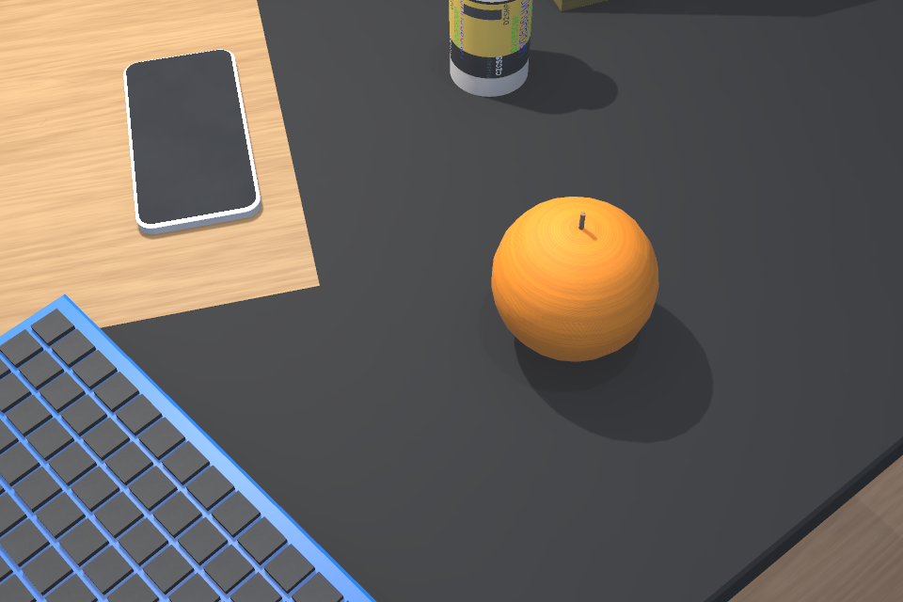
The estimated depth of point [855, 182] from the camera is 0.65 m.
The distance between the lens and the phone at pixel [189, 142] is 0.66 m.
Point [260, 501] is at a depth of 0.51 m.
The vector from the phone at pixel [189, 142] to point [260, 501] has a length of 0.25 m.
Of point [139, 402] and point [191, 174], the more distant from the viewpoint is point [191, 174].
